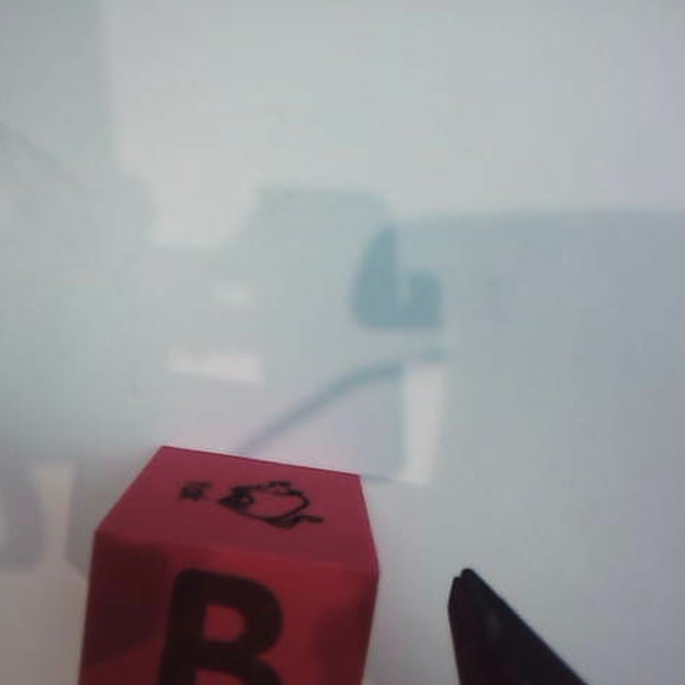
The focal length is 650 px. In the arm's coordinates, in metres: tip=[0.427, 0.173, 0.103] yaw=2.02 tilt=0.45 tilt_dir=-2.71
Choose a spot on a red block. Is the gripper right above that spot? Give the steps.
Red block: at (230, 572)
Spot straight below the gripper: (219, 560)
Offset right in the image ≈ 0.002 m
Offset up in the image ≈ -0.002 m
Image right, in the arm's axes = (cos(yaw), sin(yaw)) = (cos(2.02), sin(2.02)) = (-0.434, 0.901)
Image up, in the arm's axes = (-sin(yaw), cos(yaw)) = (-0.901, -0.434)
Move = offset right * image right + offset up * image up = 0.002 * (-0.434, 0.901) + (-0.002) * (-0.901, -0.434) = (0.001, 0.003) m
Goal = tip + move = (0.427, 0.173) + (0.001, 0.003) = (0.428, 0.176) m
Length of the move = sqrt(0.001^2 + 0.003^2) = 0.003 m
Lined up (within 0.02 m)? 0.003 < 0.02, so yes
